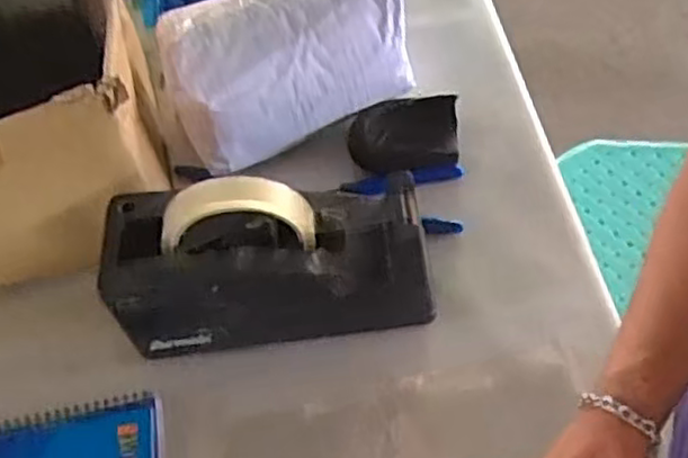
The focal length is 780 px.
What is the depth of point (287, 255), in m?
0.47
